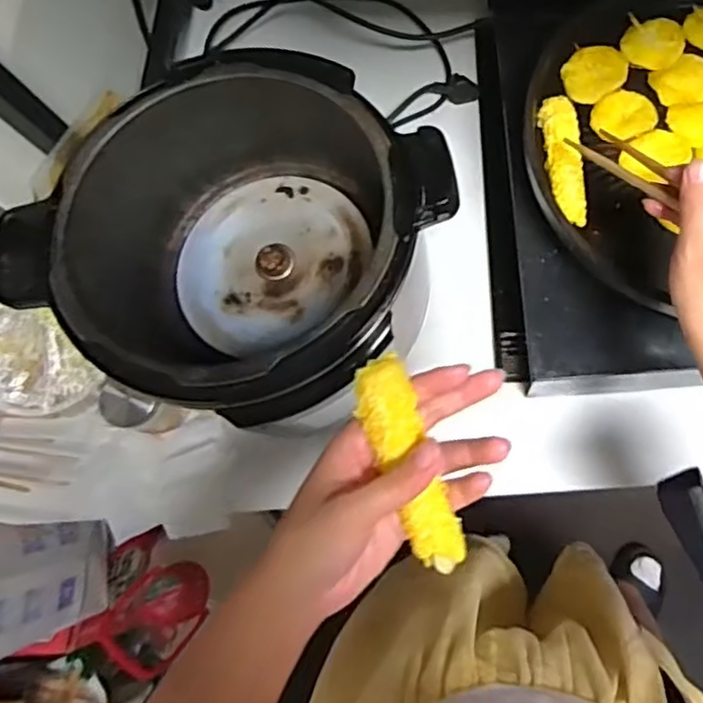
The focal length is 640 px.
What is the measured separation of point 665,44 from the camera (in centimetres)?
51.6

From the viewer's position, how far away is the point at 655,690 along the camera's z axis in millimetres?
457

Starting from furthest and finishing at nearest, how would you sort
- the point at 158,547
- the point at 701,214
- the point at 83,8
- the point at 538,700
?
1. the point at 158,547
2. the point at 83,8
3. the point at 538,700
4. the point at 701,214

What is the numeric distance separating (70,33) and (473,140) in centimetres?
39.7

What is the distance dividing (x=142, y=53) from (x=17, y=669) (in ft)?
2.55

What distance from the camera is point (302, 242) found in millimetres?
600

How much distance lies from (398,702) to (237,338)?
0.970 ft

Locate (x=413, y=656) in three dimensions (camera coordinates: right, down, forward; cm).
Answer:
(5.2, 20.1, 50.3)

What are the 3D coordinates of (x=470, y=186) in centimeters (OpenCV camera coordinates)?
(13.3, -18.6, 68.2)

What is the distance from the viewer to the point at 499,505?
1.35 m

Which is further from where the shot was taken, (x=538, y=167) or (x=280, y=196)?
(x=280, y=196)

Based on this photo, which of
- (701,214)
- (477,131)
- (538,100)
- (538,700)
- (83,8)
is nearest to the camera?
(701,214)

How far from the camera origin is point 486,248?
0.67 m

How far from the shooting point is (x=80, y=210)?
1.686ft

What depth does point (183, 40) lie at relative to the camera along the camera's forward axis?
785 millimetres

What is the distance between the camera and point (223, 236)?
24.33 inches

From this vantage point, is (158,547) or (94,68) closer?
(94,68)

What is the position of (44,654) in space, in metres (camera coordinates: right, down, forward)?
(-0.361, 0.352, 1.013)

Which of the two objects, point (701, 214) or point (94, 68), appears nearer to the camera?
point (701, 214)

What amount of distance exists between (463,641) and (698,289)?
288 millimetres

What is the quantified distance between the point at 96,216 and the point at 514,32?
43.1 centimetres

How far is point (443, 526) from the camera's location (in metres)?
0.37

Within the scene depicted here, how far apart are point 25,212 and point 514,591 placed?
0.57m
